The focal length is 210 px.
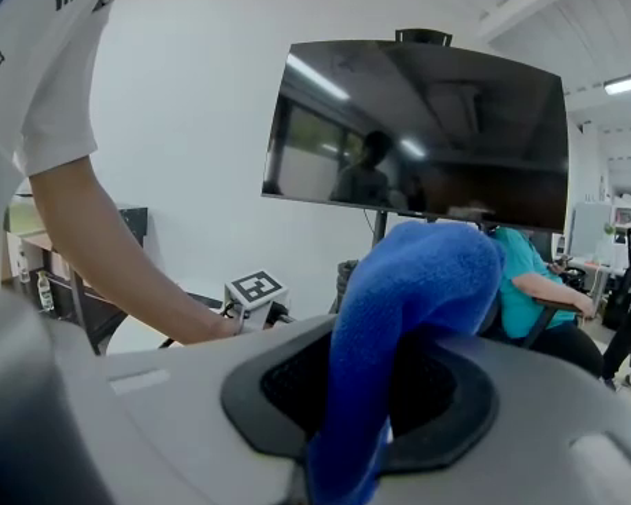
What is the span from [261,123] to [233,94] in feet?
0.873

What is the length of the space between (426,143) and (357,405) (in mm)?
745

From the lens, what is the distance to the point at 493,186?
0.519 meters

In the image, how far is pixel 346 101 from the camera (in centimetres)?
63.1

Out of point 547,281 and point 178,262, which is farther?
point 178,262

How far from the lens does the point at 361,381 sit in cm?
8.3

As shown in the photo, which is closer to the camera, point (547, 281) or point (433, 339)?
point (433, 339)

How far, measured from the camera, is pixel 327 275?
1189 mm

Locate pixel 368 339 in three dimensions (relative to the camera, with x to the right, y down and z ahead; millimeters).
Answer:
(19, 34, 78)

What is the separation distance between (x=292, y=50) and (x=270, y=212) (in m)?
0.816

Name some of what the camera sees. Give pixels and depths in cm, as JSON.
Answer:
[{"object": "cloth", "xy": [405, 284], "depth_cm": 7.2}]

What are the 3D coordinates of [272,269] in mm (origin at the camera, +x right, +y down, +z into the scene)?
(-246, 95, 1213)

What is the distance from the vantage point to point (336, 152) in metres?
0.685

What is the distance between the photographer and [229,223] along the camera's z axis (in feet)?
3.885

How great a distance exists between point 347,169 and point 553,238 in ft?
7.414

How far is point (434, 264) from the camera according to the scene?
2.79 inches

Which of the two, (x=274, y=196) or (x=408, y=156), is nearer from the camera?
(x=408, y=156)

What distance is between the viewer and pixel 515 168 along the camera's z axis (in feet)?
1.544
